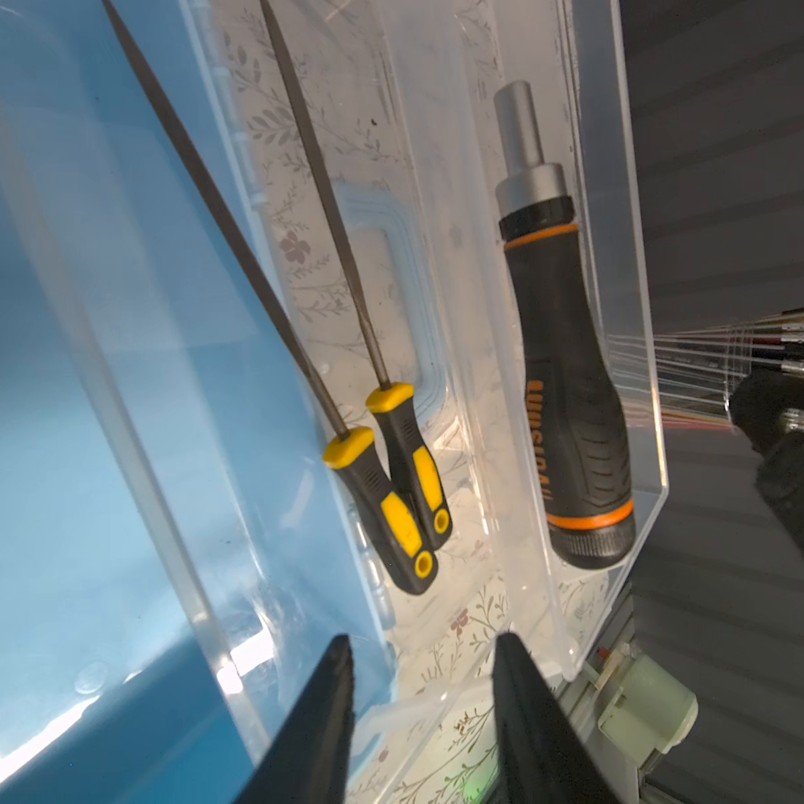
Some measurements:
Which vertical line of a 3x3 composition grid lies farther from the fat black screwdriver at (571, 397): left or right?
Left.

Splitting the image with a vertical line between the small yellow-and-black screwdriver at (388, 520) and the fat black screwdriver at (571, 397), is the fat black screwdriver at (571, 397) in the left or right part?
Right.

